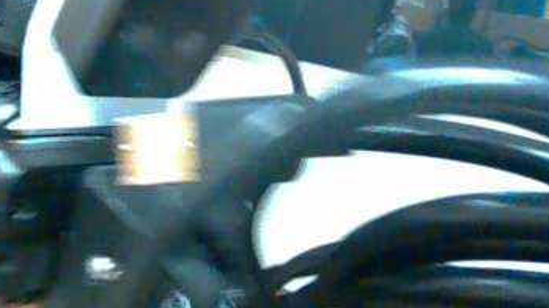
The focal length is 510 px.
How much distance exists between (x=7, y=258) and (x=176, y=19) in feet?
0.275

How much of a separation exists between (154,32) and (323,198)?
0.732m

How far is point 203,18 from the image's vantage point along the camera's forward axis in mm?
139

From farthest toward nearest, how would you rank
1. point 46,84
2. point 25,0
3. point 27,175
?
point 25,0, point 46,84, point 27,175

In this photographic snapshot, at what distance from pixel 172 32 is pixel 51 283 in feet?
0.279

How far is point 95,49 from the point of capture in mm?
126

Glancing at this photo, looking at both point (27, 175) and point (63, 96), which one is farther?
point (63, 96)

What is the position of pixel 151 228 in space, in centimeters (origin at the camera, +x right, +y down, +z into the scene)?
(-3.1, 1.9, 12.7)

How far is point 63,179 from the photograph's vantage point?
13.6 centimetres

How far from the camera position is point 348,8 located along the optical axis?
163.6 cm

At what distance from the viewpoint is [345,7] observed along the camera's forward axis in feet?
5.312

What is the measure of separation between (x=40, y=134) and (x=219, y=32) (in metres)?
0.061

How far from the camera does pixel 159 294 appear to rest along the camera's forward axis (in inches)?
5.07

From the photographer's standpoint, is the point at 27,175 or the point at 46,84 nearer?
the point at 27,175

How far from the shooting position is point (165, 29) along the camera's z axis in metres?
0.134

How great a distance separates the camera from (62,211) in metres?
0.141

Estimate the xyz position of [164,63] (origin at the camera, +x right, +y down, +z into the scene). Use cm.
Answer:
(-3.2, -2.6, 14.5)

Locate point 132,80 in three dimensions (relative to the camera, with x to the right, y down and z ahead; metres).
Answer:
(-0.041, -0.021, 0.143)

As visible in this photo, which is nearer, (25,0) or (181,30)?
(181,30)

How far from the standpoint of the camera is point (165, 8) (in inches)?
5.05

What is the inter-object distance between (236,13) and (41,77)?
2.45 inches

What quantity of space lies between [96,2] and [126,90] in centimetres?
3.0

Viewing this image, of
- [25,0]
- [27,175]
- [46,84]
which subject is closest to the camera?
[27,175]
